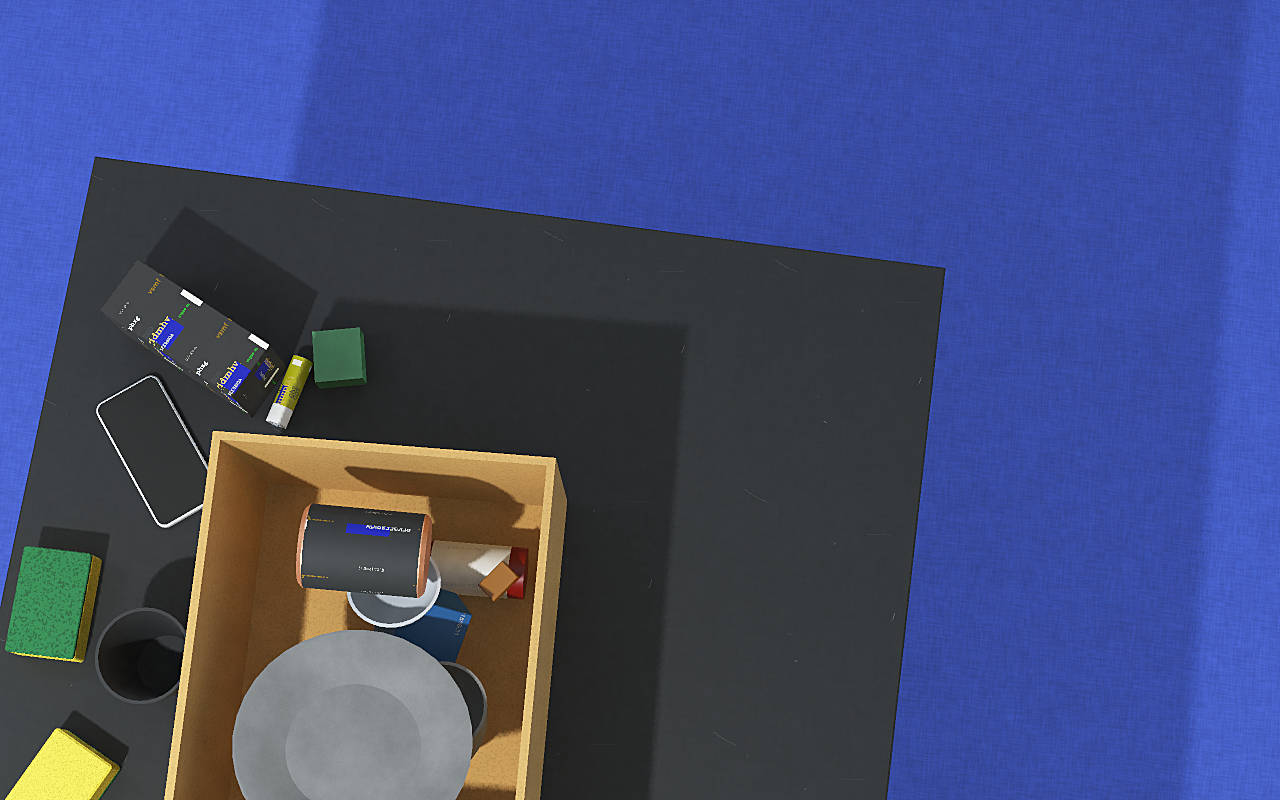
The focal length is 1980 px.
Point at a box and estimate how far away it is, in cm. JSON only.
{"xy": [195, 338], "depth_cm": 186.9}
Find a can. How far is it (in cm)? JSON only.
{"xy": [364, 550], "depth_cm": 170.2}
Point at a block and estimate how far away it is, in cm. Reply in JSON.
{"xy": [499, 581], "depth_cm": 184.6}
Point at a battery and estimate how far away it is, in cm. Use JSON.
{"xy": [289, 391], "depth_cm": 193.5}
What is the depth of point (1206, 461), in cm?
277.8
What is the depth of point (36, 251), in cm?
286.1
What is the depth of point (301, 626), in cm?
190.2
